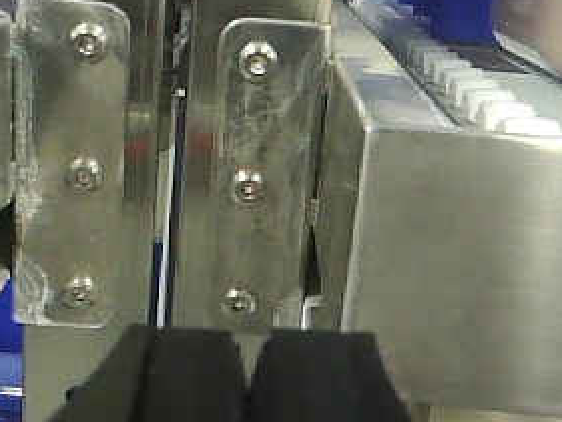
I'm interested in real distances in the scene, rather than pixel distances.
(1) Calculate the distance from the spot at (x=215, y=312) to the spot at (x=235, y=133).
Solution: About 7.3 centimeters.
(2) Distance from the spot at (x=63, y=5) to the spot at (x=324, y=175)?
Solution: About 10.3 centimeters.
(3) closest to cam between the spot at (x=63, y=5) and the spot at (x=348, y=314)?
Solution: The spot at (x=348, y=314).
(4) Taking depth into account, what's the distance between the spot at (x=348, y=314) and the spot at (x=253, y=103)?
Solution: About 12.9 centimeters.
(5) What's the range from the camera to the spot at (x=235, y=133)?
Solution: About 35.4 centimeters.
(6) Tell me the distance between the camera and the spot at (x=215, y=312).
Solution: About 38.3 centimeters.
